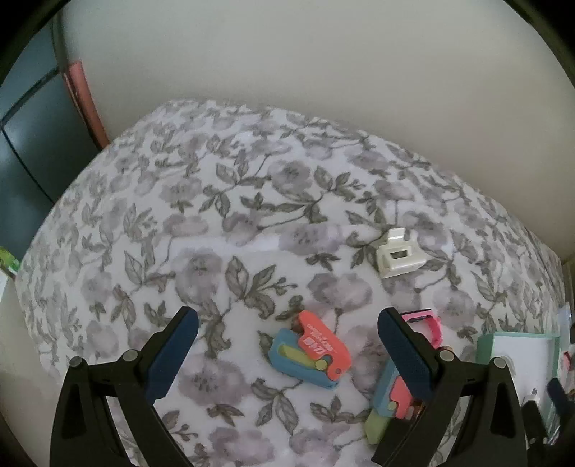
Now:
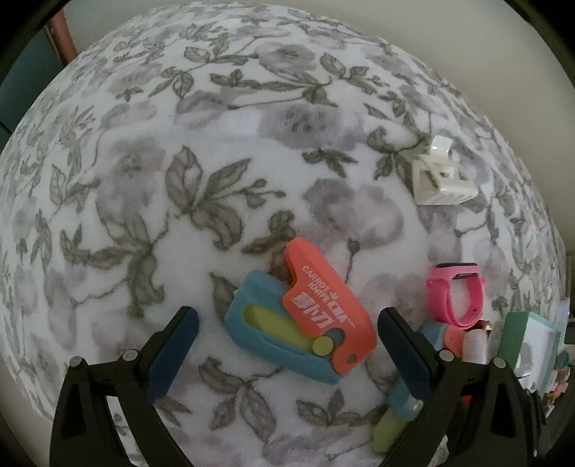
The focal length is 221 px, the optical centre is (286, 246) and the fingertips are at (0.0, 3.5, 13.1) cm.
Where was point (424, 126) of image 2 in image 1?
[391, 215]
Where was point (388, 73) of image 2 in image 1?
[365, 172]
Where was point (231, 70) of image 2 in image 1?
[254, 193]
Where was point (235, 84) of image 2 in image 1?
[259, 207]
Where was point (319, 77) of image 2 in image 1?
[314, 194]
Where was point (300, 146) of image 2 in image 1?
[304, 253]
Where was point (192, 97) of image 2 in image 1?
[231, 217]
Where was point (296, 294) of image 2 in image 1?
[304, 338]
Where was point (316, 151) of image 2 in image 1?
[314, 256]
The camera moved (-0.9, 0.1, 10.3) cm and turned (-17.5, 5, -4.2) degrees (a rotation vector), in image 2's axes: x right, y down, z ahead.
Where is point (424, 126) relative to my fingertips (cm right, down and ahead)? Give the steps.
In image 1: (391, 215)
Lens distortion: too large to triangulate
Estimated depth ~ 16.0 cm
Right of the camera ~ 13.4 cm
Down from the camera ~ -11.7 cm
Offset = (right, down, depth) - fingertips = (13.4, -11.7, 16.0) - (0.0, 3.5, 13.1) = (13.4, -15.2, 2.9) cm
Would the fingertips close on that exact spot? no
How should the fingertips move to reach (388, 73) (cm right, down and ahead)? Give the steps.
In image 1: (365, 172)
Lens distortion: too large to triangulate
Estimated depth ~ 17.6 cm
Right of the camera ~ 11.8 cm
Down from the camera ~ -20.1 cm
Offset = (right, down, depth) - fingertips = (11.8, -20.1, 17.6) - (0.0, 3.5, 13.1) = (11.8, -23.6, 4.5) cm
Would the fingertips close on that exact spot? no
